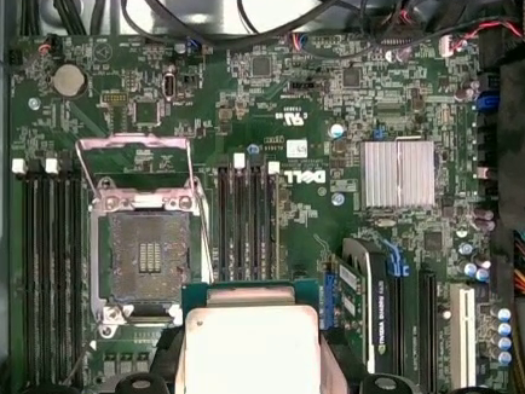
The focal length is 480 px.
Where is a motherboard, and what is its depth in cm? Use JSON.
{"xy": [174, 164], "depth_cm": 31.0}
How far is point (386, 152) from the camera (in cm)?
30.3
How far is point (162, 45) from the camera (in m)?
0.312
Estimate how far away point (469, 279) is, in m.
0.309
